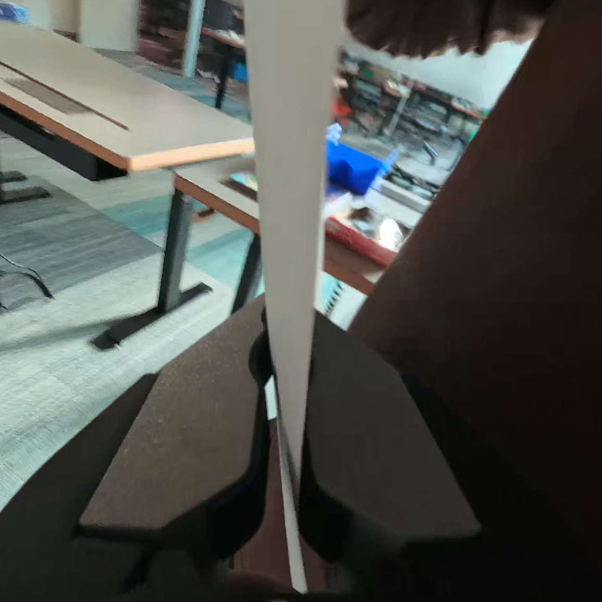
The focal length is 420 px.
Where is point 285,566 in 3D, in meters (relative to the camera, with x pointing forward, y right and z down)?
(0.242, -0.010, 0.163)

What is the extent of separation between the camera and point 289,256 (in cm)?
7.3

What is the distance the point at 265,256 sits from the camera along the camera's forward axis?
0.262ft

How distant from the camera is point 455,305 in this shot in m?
0.197

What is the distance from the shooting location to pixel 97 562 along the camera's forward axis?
5.6 centimetres

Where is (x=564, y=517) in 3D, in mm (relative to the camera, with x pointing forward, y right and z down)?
(153, 96, 81)

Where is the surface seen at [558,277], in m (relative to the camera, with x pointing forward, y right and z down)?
(0.166, 0.098, -0.007)

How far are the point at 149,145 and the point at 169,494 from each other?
125.3 cm

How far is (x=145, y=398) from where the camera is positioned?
8.6 centimetres

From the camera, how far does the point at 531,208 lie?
7.14 inches

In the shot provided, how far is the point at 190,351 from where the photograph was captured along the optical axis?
0.101 metres

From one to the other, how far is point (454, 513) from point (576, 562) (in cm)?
1.7

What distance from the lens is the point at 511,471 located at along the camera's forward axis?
0.240ft

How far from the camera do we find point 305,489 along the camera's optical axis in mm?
72
